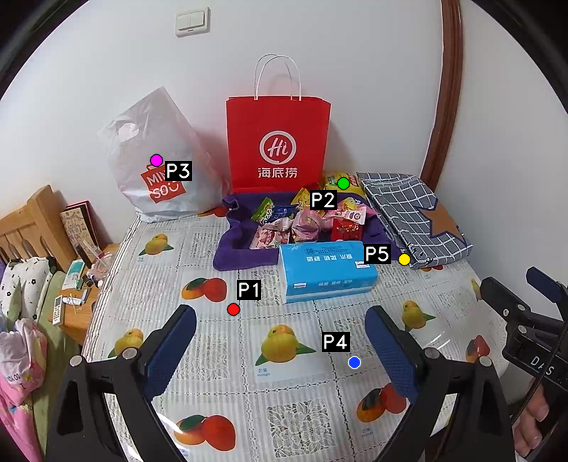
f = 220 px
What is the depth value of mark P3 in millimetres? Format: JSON {"result_mm": 378}
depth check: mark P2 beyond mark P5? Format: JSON {"result": true}
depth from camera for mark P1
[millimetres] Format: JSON {"result_mm": 336}
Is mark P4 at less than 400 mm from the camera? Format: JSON {"result": true}
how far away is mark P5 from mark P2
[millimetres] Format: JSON {"result_mm": 273}
